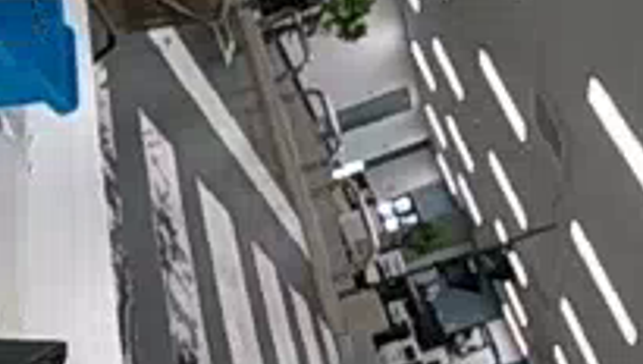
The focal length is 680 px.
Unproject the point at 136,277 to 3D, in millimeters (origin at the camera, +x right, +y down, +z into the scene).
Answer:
(-736, 378, 2695)

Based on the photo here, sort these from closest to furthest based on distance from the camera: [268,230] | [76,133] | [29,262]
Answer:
[29,262] < [76,133] < [268,230]

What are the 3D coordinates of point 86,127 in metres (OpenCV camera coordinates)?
(-0.268, -0.063, 0.766)

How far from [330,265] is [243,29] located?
2.92 m

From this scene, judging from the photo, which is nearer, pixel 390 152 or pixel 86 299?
pixel 86 299

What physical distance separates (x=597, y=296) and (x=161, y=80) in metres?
4.90

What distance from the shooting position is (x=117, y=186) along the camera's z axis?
2834 millimetres

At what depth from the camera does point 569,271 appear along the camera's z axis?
7343mm

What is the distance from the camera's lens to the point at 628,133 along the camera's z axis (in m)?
4.54

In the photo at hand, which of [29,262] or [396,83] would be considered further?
[396,83]

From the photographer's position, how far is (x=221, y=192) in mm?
4546

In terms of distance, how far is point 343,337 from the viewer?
7.14 m

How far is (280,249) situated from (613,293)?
305.2 cm

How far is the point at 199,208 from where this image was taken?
12.824 feet

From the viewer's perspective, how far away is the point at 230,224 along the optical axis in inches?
176.69

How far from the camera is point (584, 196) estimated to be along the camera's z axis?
6.14m

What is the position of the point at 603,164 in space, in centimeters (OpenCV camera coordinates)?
(220.8, -13.9, 538.4)

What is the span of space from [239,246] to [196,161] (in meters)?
0.66

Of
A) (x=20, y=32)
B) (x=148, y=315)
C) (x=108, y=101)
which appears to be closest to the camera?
(x=20, y=32)

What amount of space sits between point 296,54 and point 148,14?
633.1 centimetres

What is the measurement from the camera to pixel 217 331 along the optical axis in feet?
11.21

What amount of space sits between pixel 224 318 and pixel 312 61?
17.395ft

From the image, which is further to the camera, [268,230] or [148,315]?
[268,230]
